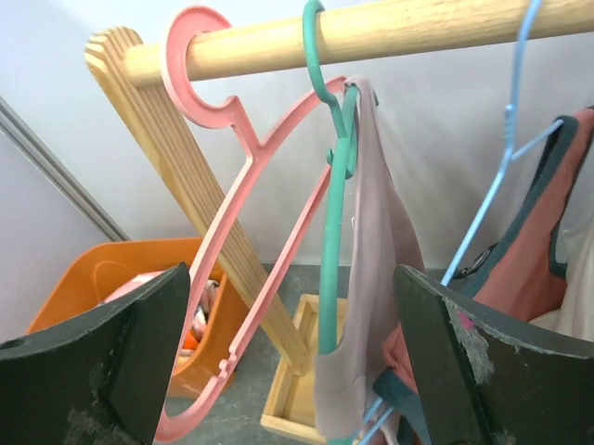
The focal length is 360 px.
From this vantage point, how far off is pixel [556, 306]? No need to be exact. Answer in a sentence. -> The camera's distance to pixel [556, 306] comes out to 48 centimetres.
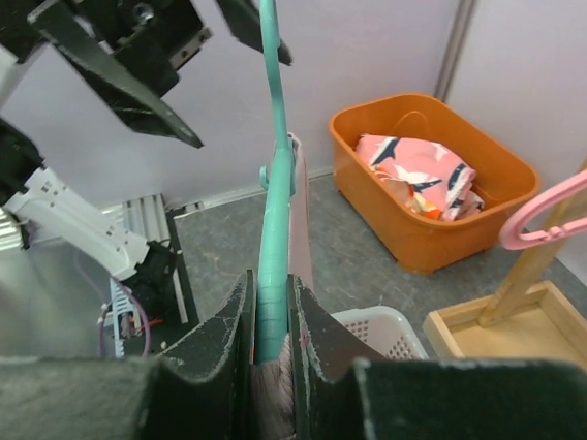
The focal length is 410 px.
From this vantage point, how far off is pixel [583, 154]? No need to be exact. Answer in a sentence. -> The camera's distance to pixel [583, 154] comes out to 74 centimetres.
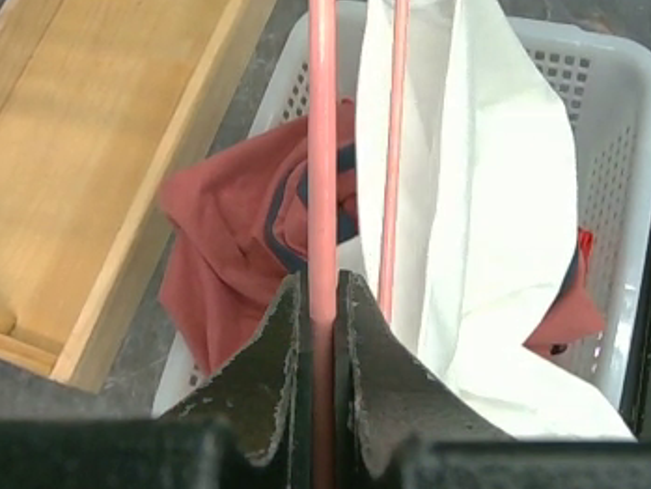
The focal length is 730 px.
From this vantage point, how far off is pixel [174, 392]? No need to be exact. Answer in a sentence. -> The camera's distance to pixel [174, 392] comes out to 47 centimetres.
